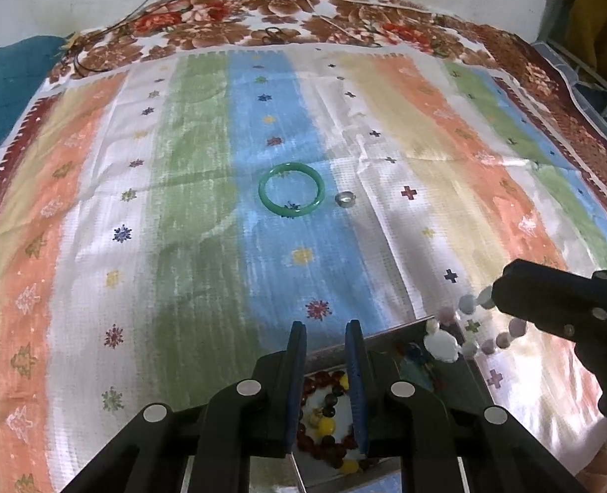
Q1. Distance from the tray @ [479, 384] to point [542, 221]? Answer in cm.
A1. About 32.9 cm, straight-line.

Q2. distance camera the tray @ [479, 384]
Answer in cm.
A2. Estimated at 17.9 cm.

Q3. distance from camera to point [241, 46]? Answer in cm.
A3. About 56.5 cm.

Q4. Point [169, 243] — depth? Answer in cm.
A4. Its depth is about 29.1 cm.

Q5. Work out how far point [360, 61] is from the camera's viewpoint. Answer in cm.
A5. Roughly 56.4 cm.

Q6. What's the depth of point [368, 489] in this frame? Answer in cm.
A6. Somewhere near 17.4 cm.

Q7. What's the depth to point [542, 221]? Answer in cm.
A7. It's about 36.1 cm away.

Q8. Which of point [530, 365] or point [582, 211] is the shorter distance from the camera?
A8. That would be point [530, 365].

